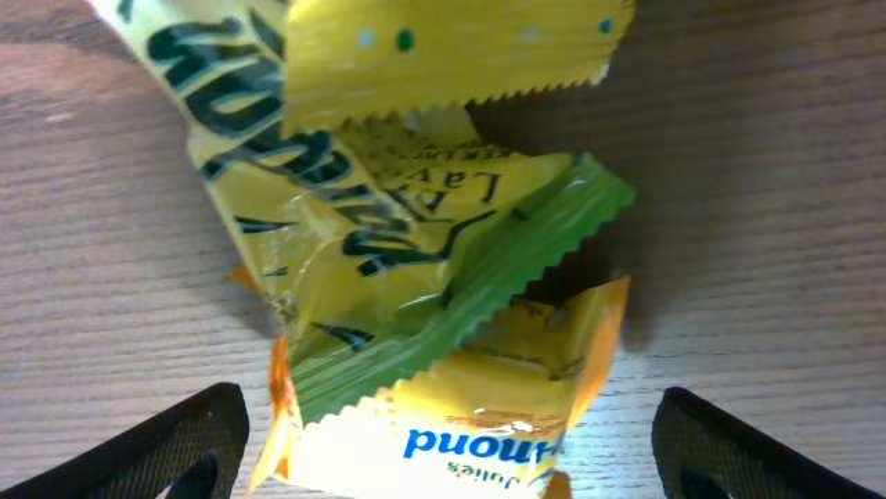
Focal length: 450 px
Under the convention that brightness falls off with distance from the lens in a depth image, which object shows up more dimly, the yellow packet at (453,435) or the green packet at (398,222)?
the yellow packet

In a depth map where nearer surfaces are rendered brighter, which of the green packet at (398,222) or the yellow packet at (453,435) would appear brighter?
the green packet

